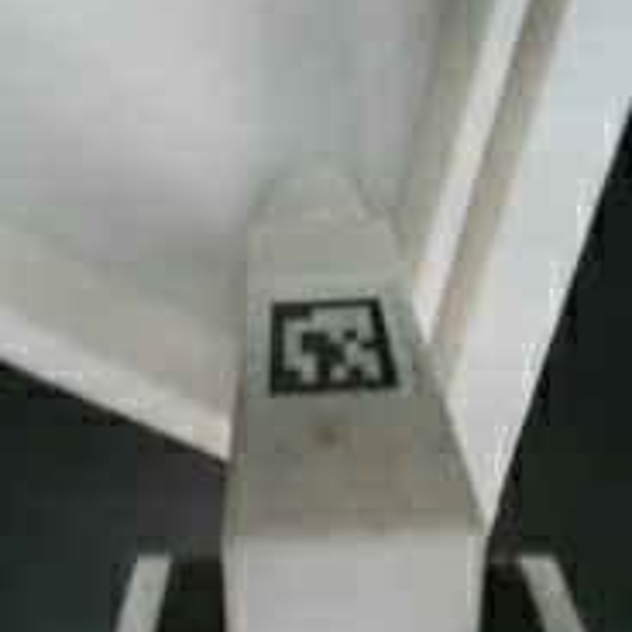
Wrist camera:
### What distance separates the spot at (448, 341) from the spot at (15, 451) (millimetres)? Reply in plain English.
It's about 127 mm.

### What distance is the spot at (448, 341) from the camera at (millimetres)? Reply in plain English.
137 mm.

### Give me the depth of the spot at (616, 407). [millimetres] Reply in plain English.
Maybe 175 mm.

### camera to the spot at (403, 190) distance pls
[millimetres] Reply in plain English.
I'd say 146 mm.

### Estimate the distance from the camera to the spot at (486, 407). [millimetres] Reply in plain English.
Around 137 mm.

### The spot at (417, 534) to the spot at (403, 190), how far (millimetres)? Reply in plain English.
They're about 91 mm apart.

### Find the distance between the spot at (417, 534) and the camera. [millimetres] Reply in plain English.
Roughly 62 mm from the viewpoint.

